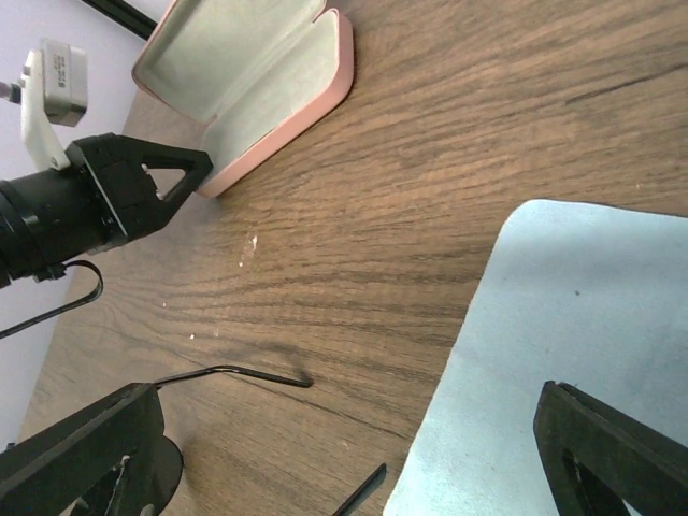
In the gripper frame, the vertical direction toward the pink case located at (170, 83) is up.
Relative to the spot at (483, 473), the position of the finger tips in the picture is higher.
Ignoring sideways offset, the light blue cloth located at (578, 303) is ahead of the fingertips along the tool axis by 0.036 meters.
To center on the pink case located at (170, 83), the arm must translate left.
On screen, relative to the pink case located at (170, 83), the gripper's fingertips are lower.
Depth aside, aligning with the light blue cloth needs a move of 0.069 meters right and 0.007 meters up.
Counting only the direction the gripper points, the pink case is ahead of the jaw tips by 0.278 meters.
